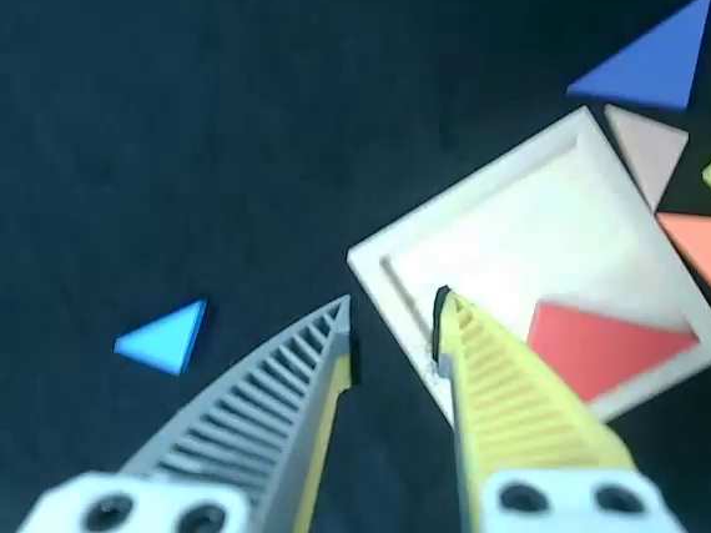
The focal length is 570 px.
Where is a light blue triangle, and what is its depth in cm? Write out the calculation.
Location: (164, 336)
Edge pixels: (156, 319), (181, 372)
Span in pixels = sqrt((181 - 156)**2 + (372 - 319)**2) = 59 px
True span ~ 2.7 cm
Distance from the camera = focal length * true span / span in pixels = 570 * 2.7 / 59 = 26.1 cm
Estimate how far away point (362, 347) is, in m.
0.26
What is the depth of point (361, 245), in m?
0.26
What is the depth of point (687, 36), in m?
0.23
